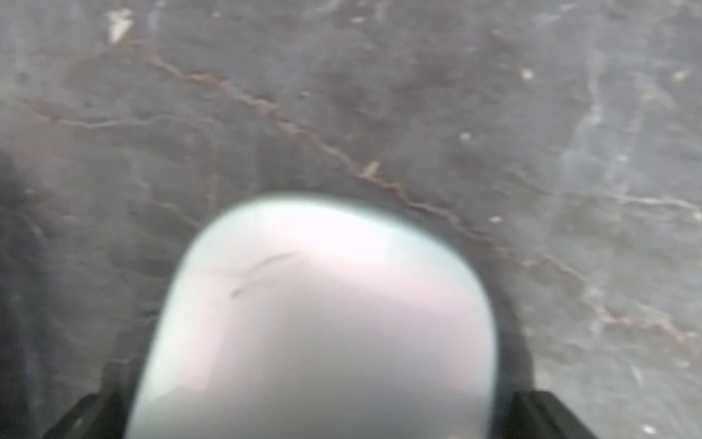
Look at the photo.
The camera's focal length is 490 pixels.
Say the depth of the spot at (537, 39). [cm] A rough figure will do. 8 centimeters
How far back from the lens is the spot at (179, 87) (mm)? 81 millimeters
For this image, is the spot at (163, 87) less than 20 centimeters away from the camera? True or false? true
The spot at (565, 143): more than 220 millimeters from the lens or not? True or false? false
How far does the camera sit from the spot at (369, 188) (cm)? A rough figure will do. 9 centimeters
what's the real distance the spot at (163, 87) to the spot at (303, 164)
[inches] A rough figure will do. 1 inch
